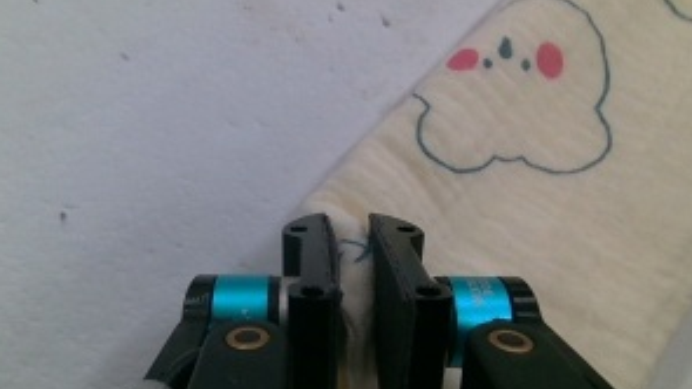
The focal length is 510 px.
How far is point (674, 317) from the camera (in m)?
0.125
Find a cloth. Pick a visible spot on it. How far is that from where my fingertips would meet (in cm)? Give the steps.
Where the fingertips would meet: pixel (341, 268), depth: about 11.4 cm
Cloth: pixel (566, 155), depth: about 12.9 cm
Forward = object depth - fingertip depth = 12.9 - 11.4 = 1.5 cm
Right of the fingertips: about 5.9 cm
Down from the fingertips: about -2.7 cm
Total distance = sqrt(forward^2 + right^2 + down^2) = sqrt(1.5^2 + 5.9^2 + (-2.7)^2) = 6.7 cm
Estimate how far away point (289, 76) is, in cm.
14.0
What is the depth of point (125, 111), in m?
0.130
